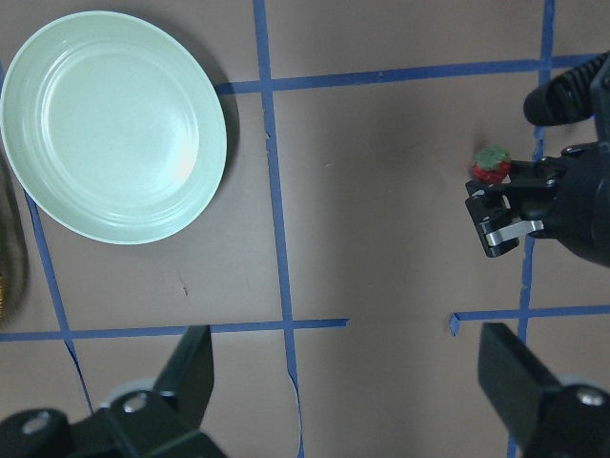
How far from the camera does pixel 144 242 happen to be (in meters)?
0.41

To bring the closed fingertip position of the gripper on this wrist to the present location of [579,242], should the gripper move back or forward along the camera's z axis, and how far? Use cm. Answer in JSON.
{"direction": "forward", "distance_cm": 8.3}

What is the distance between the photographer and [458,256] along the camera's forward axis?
0.43 m

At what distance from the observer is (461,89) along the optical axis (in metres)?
0.38

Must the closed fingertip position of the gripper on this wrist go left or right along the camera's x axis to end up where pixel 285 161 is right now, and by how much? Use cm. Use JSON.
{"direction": "left", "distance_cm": 3.6}

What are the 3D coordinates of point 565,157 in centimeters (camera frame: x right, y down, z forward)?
(18.5, -5.1, 32.4)

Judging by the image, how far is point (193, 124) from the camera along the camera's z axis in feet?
1.28

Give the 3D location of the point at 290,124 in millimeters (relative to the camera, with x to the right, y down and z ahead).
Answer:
(-20, -92, 396)

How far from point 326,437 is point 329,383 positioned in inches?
2.87

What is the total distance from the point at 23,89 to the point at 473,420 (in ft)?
1.79

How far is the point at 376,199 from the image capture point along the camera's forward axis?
415 mm

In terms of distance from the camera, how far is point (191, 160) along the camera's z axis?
1.318 ft

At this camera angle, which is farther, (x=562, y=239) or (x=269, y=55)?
(x=269, y=55)

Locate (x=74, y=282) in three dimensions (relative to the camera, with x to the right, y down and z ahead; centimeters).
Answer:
(-24.1, 5.6, 45.2)

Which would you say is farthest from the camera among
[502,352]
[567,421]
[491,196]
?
[491,196]

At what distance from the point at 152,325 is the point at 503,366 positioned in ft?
1.34

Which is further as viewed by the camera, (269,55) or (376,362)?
(376,362)

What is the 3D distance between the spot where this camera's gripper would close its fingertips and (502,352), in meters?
0.05

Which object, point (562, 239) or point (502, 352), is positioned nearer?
point (502, 352)

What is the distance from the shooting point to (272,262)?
0.44 meters

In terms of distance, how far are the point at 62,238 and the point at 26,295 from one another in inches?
3.16

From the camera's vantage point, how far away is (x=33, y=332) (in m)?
0.47

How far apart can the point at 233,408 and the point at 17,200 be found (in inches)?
12.10

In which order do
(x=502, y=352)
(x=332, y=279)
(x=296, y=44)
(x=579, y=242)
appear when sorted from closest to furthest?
(x=502, y=352), (x=579, y=242), (x=296, y=44), (x=332, y=279)

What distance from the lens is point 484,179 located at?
0.39m

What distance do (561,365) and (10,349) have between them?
58.6 centimetres

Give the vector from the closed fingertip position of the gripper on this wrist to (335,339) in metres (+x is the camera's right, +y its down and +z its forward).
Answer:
(0.013, 0.077, 0.302)
